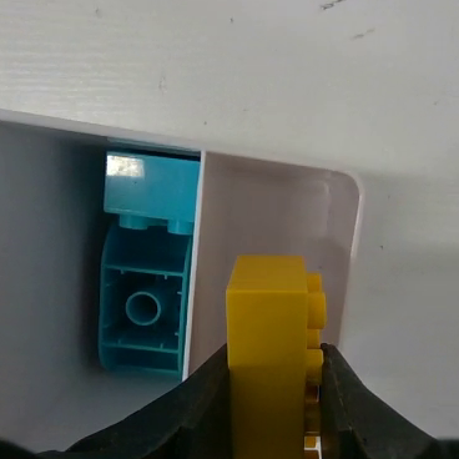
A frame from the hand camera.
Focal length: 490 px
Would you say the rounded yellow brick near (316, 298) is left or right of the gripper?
Should be right.
